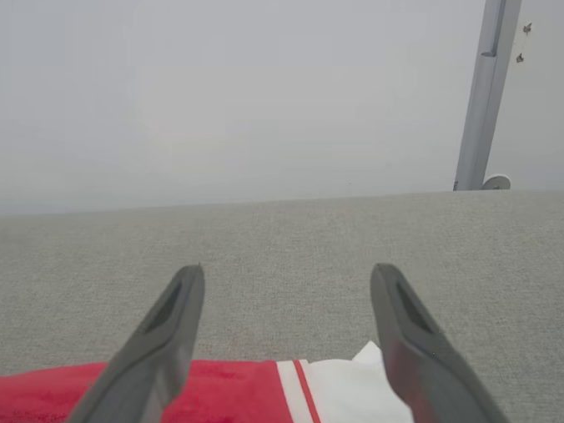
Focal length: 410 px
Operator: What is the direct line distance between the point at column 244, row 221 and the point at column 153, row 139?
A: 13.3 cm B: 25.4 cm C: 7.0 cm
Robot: B
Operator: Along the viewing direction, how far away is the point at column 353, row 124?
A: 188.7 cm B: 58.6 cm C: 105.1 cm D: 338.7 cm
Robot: B
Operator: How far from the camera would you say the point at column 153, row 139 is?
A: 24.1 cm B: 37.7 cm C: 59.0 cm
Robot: C
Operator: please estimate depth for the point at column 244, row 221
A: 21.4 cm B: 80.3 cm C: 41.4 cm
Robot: C
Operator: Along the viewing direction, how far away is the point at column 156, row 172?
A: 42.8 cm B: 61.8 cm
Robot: B
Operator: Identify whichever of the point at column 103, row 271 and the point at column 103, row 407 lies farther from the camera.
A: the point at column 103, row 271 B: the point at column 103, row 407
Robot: A
